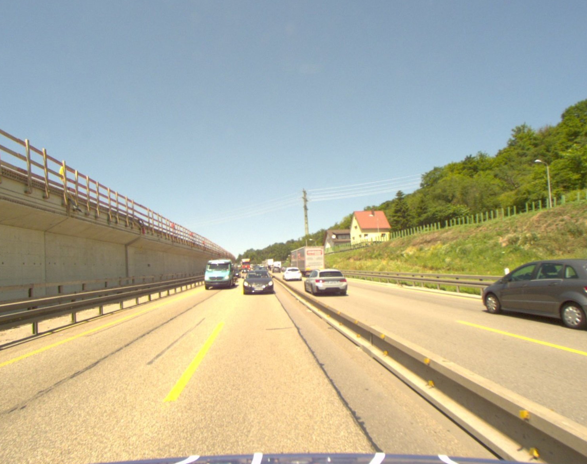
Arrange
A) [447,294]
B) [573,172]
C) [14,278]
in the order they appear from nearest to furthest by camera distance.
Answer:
[14,278] → [447,294] → [573,172]

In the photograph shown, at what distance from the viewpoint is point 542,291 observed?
937cm

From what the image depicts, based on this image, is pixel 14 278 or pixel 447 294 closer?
pixel 14 278

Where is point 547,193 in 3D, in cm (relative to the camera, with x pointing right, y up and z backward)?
(3104, 444, -4930)

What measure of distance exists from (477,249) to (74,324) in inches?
1359

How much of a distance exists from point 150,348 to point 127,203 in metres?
17.6

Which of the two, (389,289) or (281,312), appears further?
(389,289)

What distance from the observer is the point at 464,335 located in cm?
867

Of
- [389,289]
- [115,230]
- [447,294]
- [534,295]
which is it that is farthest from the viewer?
[389,289]

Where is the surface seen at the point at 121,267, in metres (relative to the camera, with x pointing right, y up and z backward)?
(-12.10, -2.45, -23.74)

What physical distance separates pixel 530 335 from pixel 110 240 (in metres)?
21.6

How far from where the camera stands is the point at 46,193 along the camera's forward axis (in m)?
13.7

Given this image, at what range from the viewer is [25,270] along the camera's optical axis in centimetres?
1367

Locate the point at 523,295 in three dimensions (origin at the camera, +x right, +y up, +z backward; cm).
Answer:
(591, -172, -995)

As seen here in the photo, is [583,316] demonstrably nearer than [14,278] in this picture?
Yes

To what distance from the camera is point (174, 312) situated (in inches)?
537

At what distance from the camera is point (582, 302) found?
8.29m

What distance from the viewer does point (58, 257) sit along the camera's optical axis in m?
16.2

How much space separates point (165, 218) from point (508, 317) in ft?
91.4

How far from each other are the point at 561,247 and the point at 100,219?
3104 cm

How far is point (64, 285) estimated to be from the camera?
13.8m

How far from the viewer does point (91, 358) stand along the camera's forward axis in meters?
6.52

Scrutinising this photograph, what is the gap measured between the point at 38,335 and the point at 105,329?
171 cm
